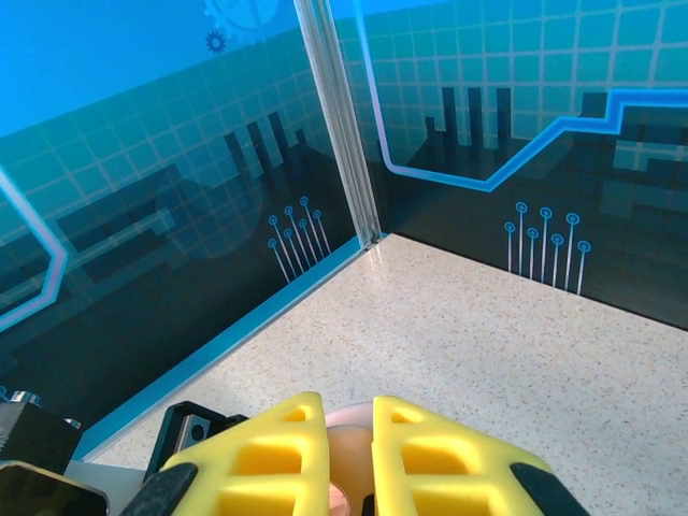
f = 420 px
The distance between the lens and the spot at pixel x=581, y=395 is 49.2 centimetres.
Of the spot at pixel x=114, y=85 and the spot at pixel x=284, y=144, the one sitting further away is the spot at pixel x=284, y=144.
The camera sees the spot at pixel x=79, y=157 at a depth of 53.9 centimetres.
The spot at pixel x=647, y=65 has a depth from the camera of 41.6 centimetres.
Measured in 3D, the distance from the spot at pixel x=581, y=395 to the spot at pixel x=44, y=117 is 72.2 centimetres.
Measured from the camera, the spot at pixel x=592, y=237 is 55.6 centimetres away.
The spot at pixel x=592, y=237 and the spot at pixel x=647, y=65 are 21.7 centimetres apart.
